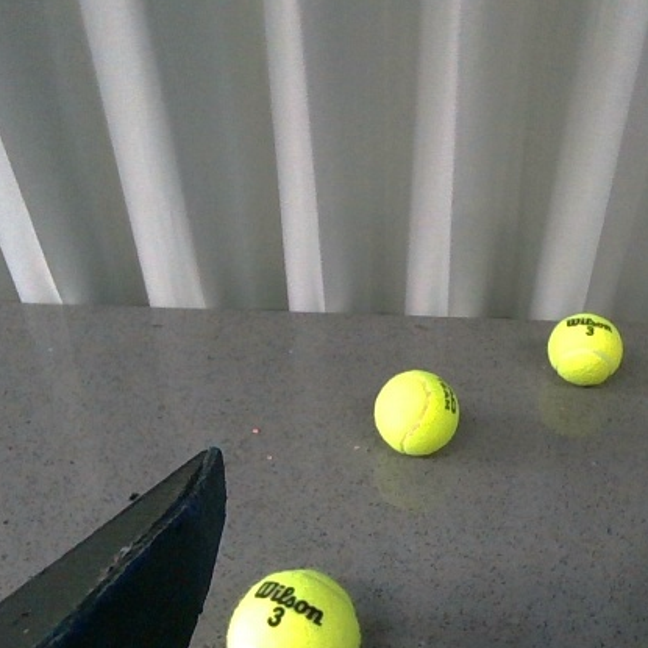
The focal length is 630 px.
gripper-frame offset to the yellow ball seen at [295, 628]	Left by 68 millimeters, down by 203 millimeters and forward by 117 millimeters.
